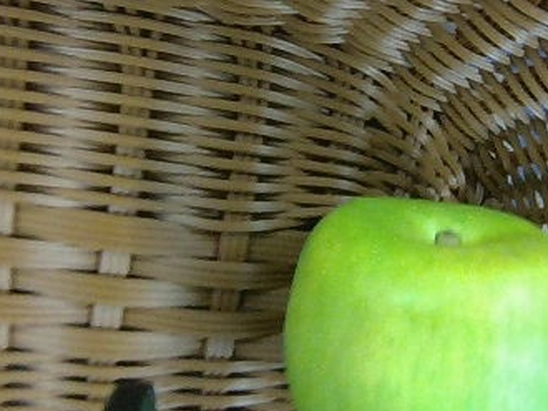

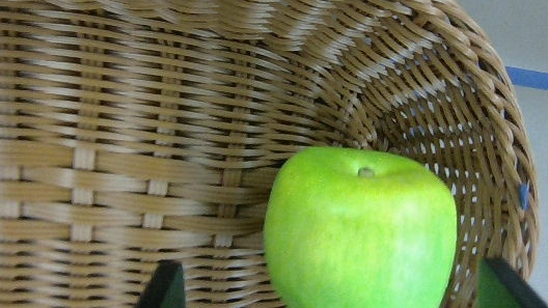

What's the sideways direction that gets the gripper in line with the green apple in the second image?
right

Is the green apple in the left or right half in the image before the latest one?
right

